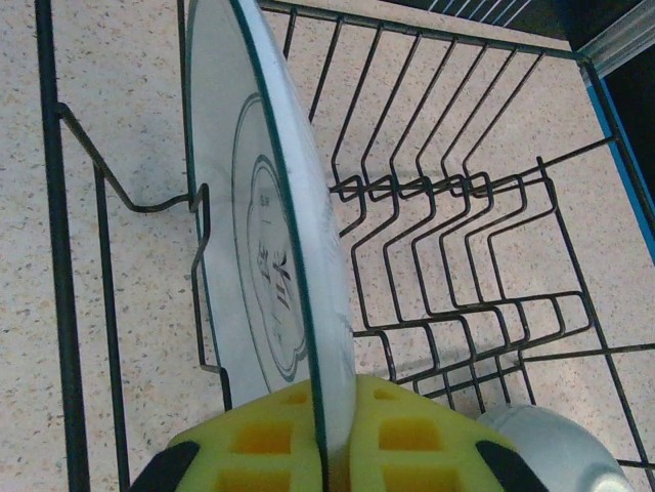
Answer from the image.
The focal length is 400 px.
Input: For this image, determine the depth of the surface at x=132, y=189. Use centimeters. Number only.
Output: 24.6
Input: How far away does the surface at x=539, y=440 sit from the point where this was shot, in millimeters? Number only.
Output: 230
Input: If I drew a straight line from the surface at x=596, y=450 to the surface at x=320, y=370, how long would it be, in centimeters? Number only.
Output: 25.0
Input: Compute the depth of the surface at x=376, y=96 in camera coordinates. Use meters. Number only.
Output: 0.350
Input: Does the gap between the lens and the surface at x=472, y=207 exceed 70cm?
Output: no
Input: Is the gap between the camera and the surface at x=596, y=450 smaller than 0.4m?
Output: yes
